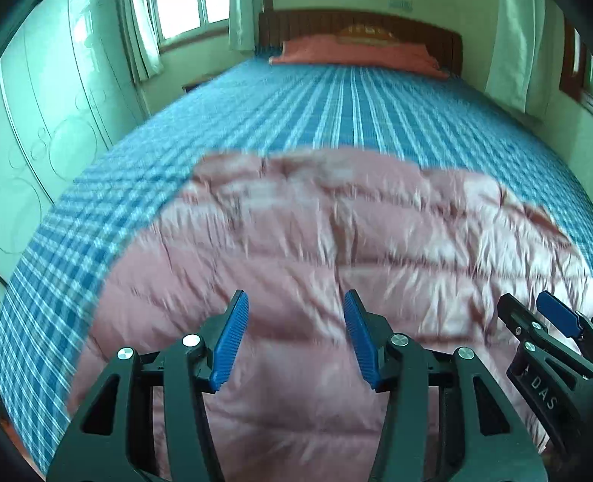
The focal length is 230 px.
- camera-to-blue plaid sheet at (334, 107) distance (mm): 456
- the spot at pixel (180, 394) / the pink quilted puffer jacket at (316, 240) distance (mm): 151
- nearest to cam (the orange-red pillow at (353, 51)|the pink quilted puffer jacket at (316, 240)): pink quilted puffer jacket
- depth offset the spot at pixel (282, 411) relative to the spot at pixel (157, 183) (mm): -186
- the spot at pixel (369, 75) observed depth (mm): 738
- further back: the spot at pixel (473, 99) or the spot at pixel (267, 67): spot at pixel (267, 67)
